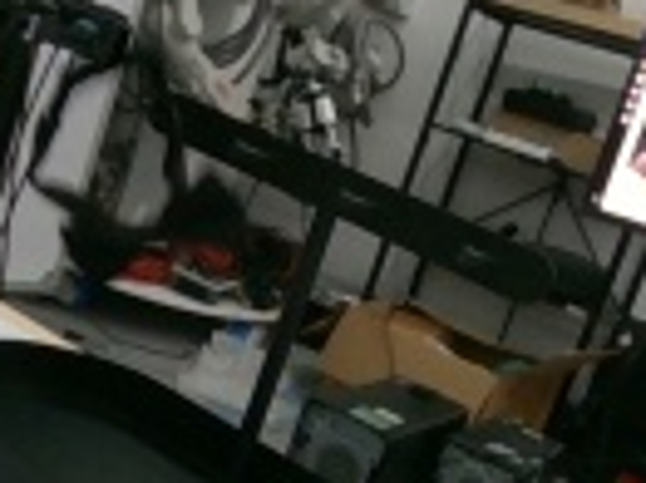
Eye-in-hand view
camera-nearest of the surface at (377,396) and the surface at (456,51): the surface at (377,396)
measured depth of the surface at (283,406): 2.88 metres
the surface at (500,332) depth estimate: 3.42 metres
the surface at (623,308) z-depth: 3.13 metres
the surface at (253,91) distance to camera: 3.24 metres
